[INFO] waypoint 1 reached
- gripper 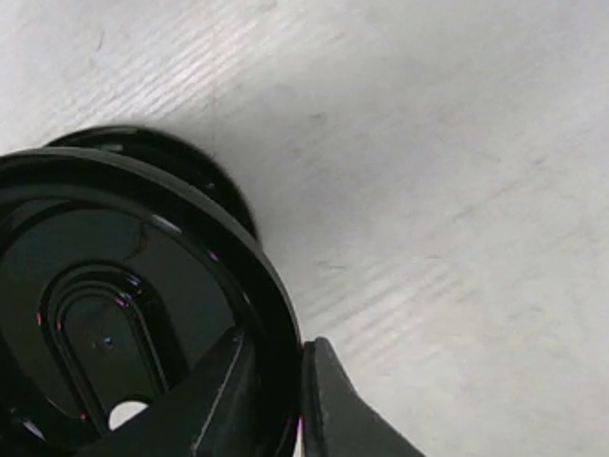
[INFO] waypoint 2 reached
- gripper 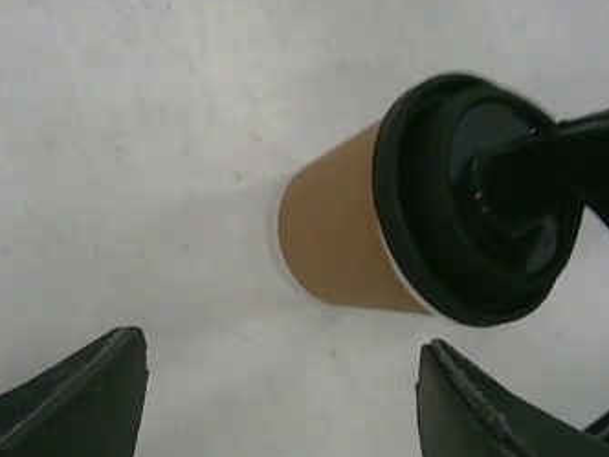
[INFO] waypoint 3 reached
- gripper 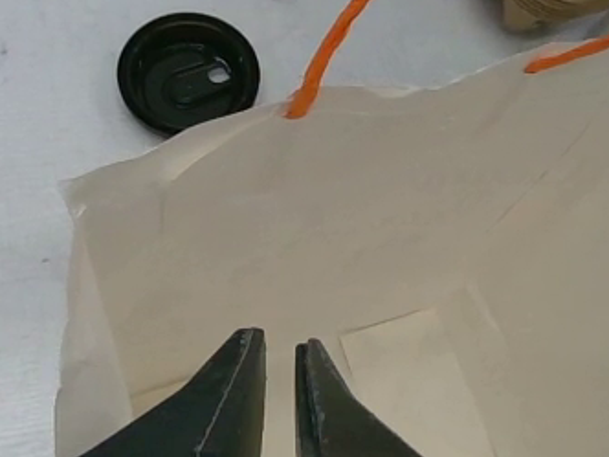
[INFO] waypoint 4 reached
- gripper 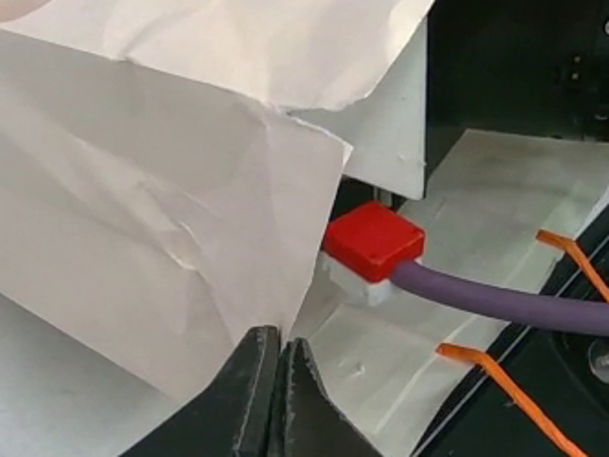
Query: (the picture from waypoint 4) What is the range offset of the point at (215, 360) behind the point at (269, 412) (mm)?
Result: 79 mm
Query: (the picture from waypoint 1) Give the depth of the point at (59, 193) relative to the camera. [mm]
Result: 140 mm
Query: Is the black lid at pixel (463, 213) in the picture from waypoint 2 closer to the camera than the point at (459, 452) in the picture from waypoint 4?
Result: yes
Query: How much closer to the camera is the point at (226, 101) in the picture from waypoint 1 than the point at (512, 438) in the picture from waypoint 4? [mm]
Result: 183 mm
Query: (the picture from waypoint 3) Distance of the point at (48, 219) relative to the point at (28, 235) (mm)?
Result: 15 mm
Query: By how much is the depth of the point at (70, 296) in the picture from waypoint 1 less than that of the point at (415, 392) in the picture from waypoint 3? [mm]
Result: 273 mm
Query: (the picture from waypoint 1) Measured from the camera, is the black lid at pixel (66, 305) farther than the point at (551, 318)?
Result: no
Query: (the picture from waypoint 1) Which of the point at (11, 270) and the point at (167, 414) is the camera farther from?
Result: the point at (11, 270)
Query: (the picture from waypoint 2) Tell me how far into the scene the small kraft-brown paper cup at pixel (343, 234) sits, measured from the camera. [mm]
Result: 261 mm
